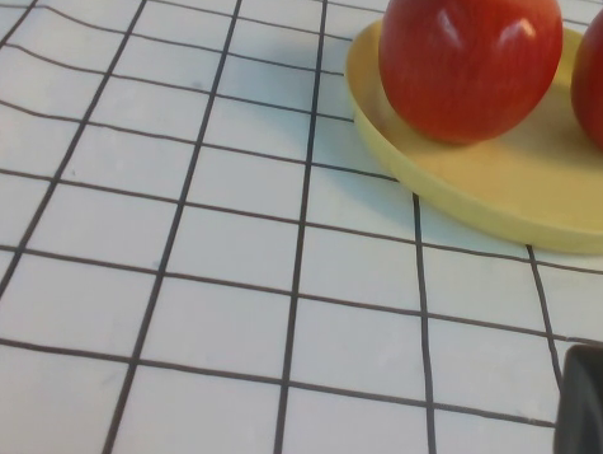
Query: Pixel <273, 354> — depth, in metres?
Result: ~0.256 m
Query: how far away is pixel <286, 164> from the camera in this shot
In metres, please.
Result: ~0.334 m
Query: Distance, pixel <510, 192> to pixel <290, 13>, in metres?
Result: ~0.176 m
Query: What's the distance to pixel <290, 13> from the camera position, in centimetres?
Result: ~43.9 cm
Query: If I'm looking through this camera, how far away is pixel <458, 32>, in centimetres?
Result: ~30.8 cm
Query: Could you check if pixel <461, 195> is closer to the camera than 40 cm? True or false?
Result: True
